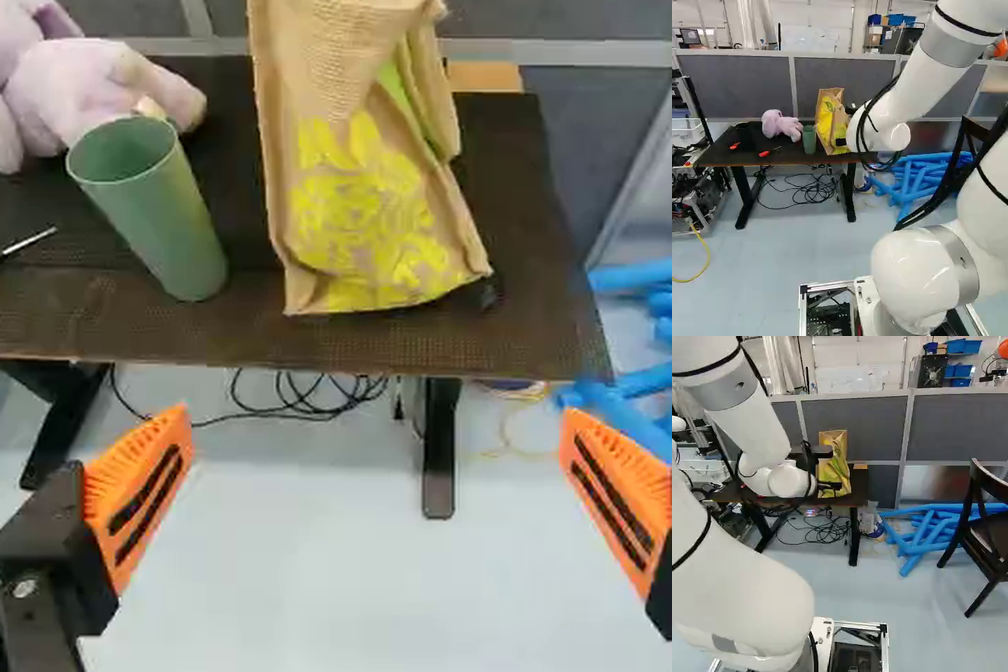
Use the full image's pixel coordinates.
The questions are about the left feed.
checking depth order, the bag located at x=372, y=180 or the green cup located at x=148, y=211 nearer the camera? Answer in a sentence.
Between the bag located at x=372, y=180 and the green cup located at x=148, y=211, the lens is nearest to the bag.
Before I do anything, I need to know how wide the green cup located at x=148, y=211 is. Answer in a sentence.
The width across the green cup located at x=148, y=211 works out to 8.4 centimeters.
